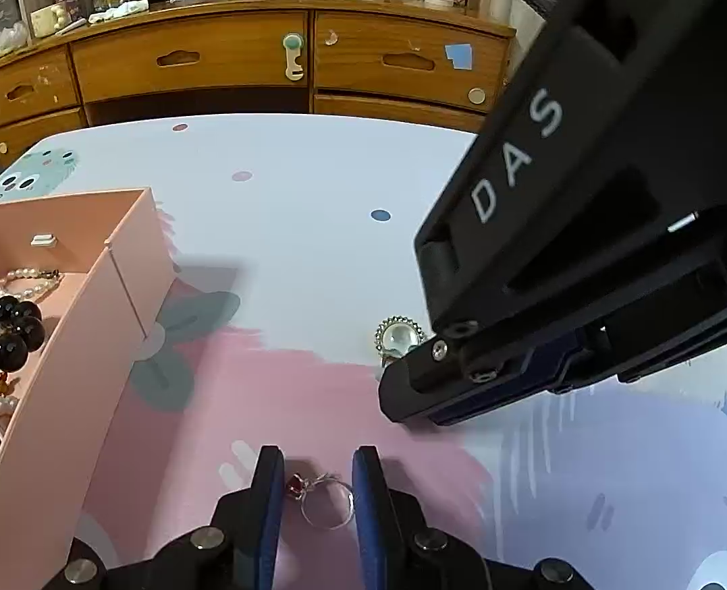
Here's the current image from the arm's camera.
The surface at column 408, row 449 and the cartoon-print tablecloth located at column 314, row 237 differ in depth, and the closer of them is the surface at column 408, row 449.
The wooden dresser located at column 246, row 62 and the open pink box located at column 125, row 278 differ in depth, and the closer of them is the open pink box.
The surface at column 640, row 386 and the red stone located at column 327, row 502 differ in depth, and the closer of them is the red stone located at column 327, row 502.
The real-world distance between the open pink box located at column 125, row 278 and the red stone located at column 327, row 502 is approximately 10.5 cm.
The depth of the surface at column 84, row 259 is 16.6 cm.
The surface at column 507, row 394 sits 11.1 cm from the camera.
